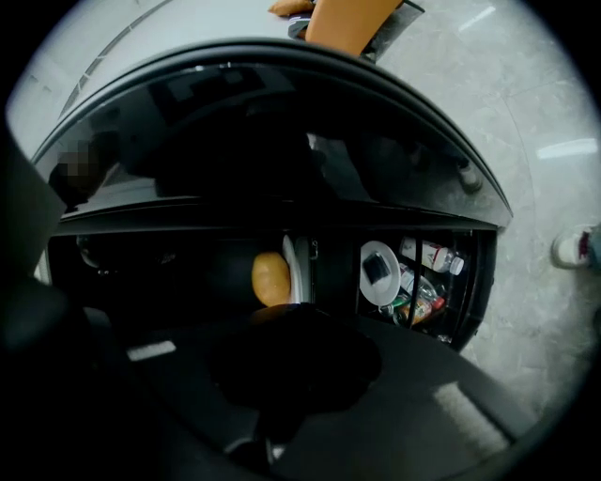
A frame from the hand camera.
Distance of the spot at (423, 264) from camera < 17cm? No.
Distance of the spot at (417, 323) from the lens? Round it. 30cm.
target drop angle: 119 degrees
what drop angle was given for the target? the target drop angle is 119 degrees.
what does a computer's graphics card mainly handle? rendering images and video
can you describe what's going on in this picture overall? it's a fisheye view looking down at a glossy black unit with an open compartment. one side holds a yellowish-orange rounded object and the other has a white plate or dish and some plastic bottles. around it there's a shiny pale floor, and someone's shoe shows at the right edge.
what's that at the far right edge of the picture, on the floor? it's a person's shoe, mostly white.
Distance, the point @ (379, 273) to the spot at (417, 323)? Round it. 23cm.
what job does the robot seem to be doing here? it looks like it's sorting items into or out of the split compartments of a black bin.
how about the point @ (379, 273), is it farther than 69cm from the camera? No.
